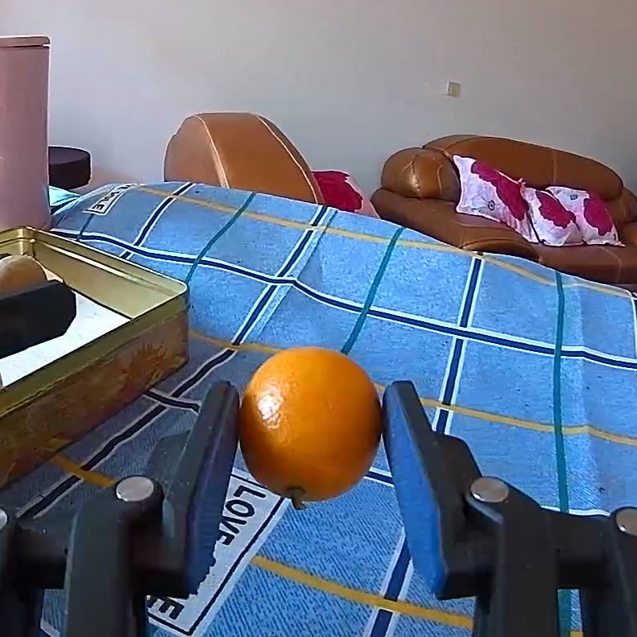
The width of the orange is 36 mm.
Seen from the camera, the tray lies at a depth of 265 mm.
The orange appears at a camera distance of 107 mm.
